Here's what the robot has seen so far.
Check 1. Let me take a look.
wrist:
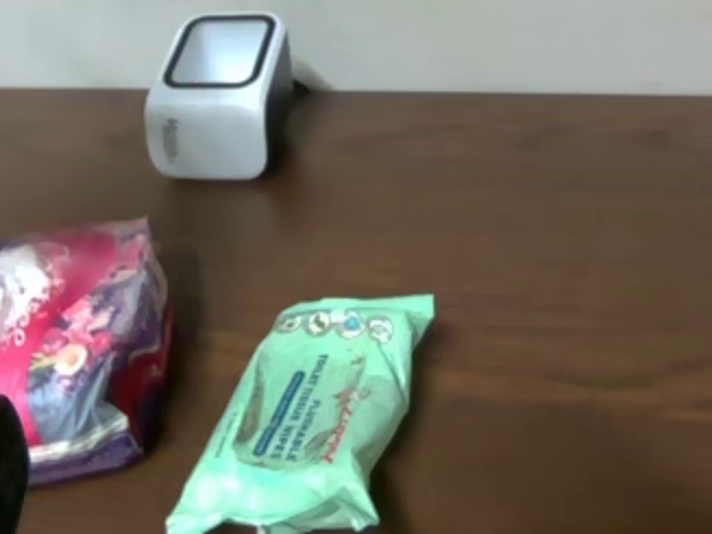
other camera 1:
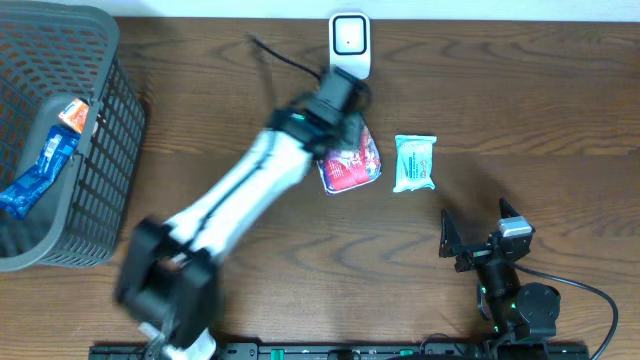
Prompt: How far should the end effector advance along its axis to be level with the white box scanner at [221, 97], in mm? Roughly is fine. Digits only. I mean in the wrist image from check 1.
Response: 383

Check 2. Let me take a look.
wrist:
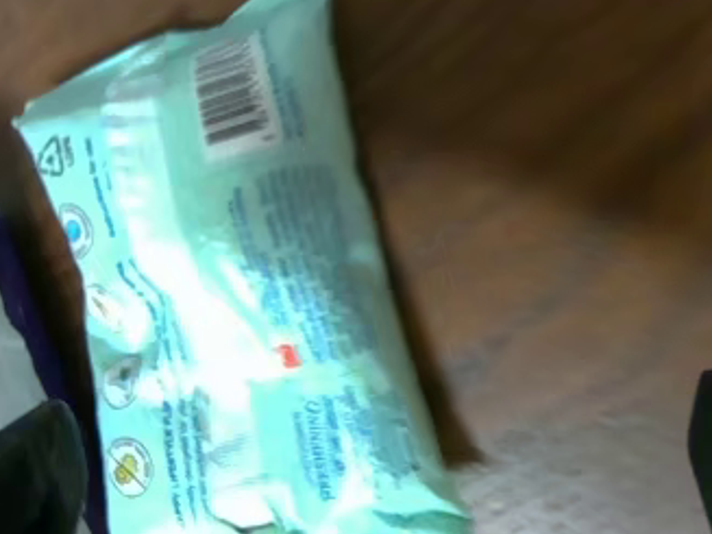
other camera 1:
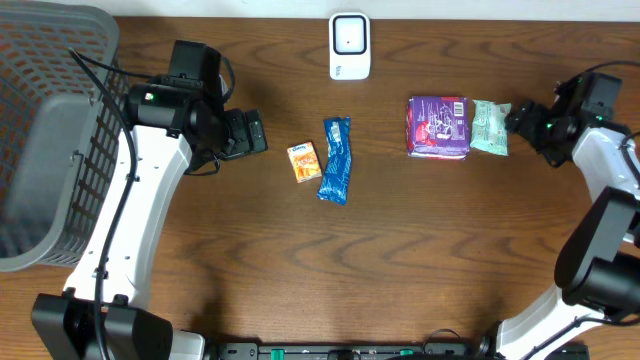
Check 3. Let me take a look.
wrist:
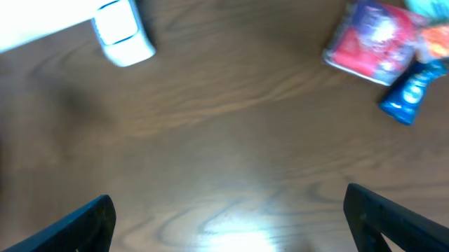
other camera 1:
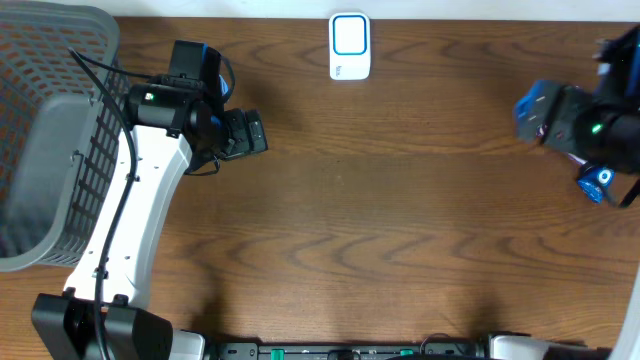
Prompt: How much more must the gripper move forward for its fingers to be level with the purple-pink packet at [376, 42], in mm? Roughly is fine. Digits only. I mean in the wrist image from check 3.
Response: 353

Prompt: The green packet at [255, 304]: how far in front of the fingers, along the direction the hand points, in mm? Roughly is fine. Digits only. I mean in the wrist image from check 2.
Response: 50

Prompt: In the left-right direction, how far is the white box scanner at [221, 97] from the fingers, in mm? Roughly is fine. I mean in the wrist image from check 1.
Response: left by 99

